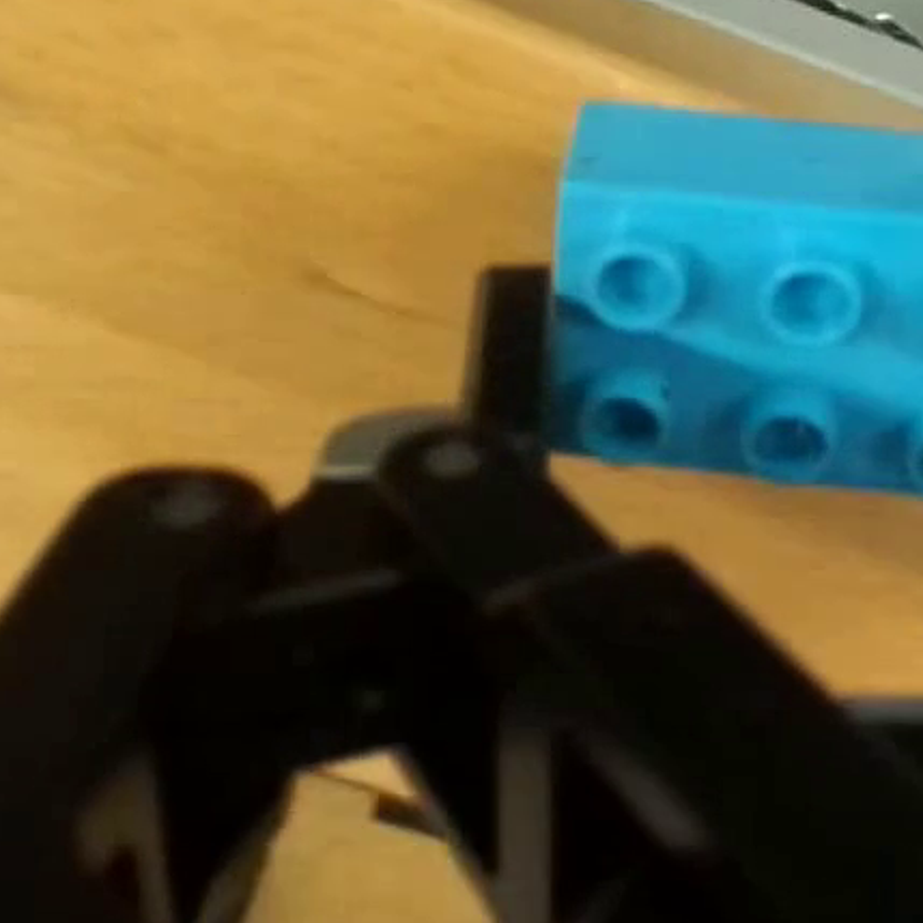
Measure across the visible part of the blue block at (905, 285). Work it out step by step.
True size ≈ 3.6 cm
Edges: (885, 490), (920, 137)
Size in the image = √((920 - 885)² + (490 - 137)²) = 355 px
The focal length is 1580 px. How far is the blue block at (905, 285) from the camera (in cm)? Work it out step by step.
Distance from the camera = focal length × true size / size in the image = 1580 × 3.6 / 355 = 16.0 cm
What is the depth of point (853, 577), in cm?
21.9
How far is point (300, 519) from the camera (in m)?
0.121
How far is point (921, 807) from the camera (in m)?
0.075
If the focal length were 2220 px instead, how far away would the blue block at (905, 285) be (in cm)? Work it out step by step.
Distance from the camera = focal length × true size / size in the image = 2220 × 3.6 / 355 = 22.5 cm
